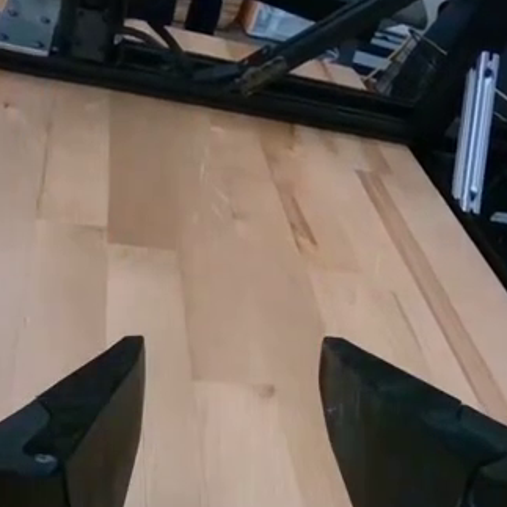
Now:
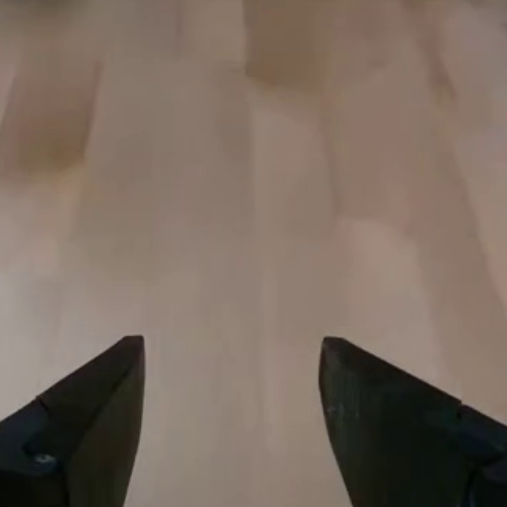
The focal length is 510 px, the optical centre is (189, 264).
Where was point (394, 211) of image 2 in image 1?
[257, 366]
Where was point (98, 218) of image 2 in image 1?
out of view
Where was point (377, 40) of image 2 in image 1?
[239, 191]
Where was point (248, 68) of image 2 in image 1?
[110, 228]
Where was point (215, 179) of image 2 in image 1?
[67, 350]
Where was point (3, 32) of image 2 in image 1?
out of view
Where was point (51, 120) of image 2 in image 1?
out of view
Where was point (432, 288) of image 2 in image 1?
[298, 449]
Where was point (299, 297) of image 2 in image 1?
[153, 479]
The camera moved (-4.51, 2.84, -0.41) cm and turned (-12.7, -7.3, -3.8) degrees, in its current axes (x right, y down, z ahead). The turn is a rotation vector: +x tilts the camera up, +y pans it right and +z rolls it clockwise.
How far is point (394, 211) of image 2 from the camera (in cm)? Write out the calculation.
Match in image 1: (257, 366)
Lens distortion: small
Corrected for the turn = (257, 366) rotated by (12.7, 7.3, 3.8) degrees = (319, 259)
Parallax in x = 319 − 394 = -75 px
Pixels from centre = 319 − 189 = 130 px
Depth = (focal length × move right − pixels from centre × move ahead) ÷ parallax = (510 × (-4.51) − 130 × (-0.41)) ÷ (-75) = (-2300.1 − (-53.3)) ÷ (-75) = -2246.8 ÷ (-75) = 30.0 cm
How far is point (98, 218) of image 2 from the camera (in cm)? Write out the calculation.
Match in image 1: out of view, so can't triangulate
Depth by eye ≈ 25.3 cm
